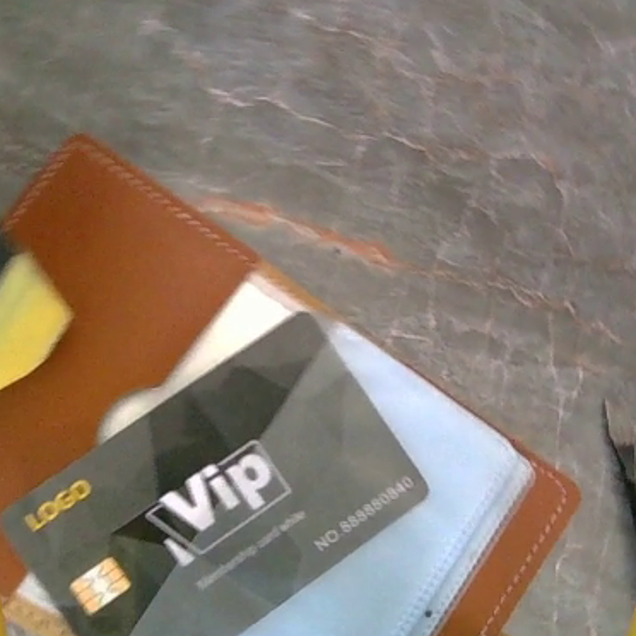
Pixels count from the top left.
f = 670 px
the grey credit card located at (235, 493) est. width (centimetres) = 6
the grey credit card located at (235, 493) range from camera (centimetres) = 16
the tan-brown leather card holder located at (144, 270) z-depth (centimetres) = 17
